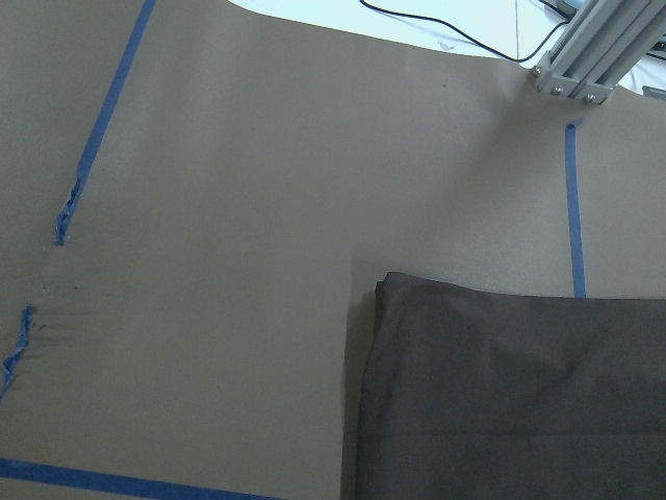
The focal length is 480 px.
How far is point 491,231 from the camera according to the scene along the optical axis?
15.59 inches

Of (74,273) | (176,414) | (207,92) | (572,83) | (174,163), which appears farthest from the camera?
(572,83)

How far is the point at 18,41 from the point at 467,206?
0.401 meters

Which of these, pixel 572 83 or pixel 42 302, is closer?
pixel 42 302

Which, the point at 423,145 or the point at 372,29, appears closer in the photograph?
the point at 423,145

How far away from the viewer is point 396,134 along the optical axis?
0.420 m

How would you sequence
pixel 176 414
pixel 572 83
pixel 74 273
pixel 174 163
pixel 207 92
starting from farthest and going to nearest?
pixel 572 83 → pixel 207 92 → pixel 174 163 → pixel 74 273 → pixel 176 414

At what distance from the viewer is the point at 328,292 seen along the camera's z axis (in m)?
0.358

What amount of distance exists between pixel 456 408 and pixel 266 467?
5.26 inches

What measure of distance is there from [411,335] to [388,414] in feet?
0.190

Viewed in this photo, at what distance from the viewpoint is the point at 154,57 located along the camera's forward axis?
0.416 metres

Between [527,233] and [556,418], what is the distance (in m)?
0.144

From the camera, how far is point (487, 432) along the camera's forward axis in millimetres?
333

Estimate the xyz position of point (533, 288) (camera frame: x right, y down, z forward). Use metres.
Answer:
(0.158, 0.028, 0.382)

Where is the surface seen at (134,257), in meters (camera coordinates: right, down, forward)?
(-0.142, 0.004, 0.347)

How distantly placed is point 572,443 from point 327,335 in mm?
188

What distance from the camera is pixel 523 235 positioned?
39.9 centimetres

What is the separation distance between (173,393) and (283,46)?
12.23 inches

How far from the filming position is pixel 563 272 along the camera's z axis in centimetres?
39.1

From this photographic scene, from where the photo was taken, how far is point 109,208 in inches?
14.11

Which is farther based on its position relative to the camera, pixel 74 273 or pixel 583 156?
pixel 583 156

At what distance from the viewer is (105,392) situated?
12.27 inches

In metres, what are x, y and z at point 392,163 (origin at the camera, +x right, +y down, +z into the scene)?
(0.050, -0.076, 0.408)
